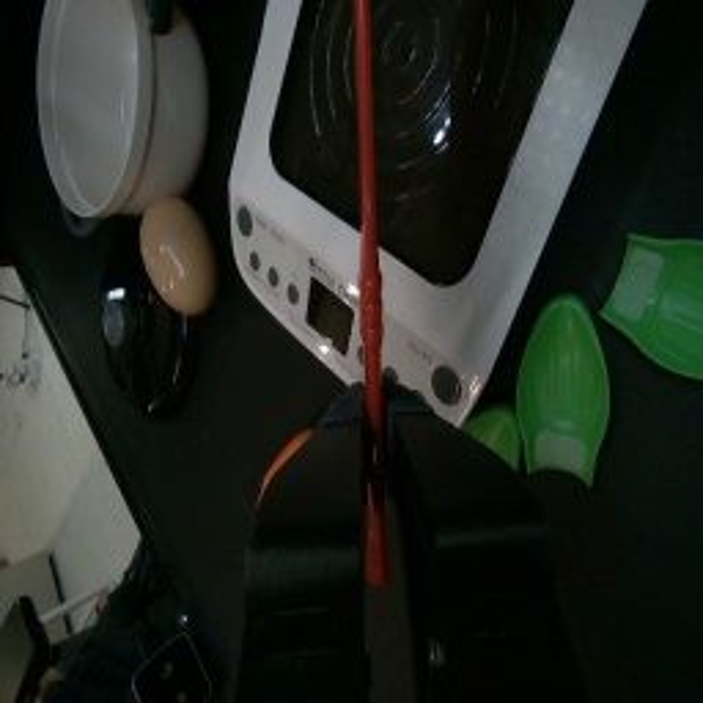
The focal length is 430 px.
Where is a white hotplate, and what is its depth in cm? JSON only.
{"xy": [454, 124], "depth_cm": 16.0}
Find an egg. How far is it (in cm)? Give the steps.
Position in the image: (179, 254)
Edges: (147, 268), (209, 247)
Apparent span = sqrt((209 - 147)**2 + (268 - 247)**2) = 65 px
True span ~ 3.8 cm
Depth = focal length * true span / apparent span = 430 * 3.8 / 65 = 25.1 cm
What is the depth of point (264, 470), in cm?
26.9
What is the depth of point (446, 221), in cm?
16.5
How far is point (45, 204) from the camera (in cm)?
41.9
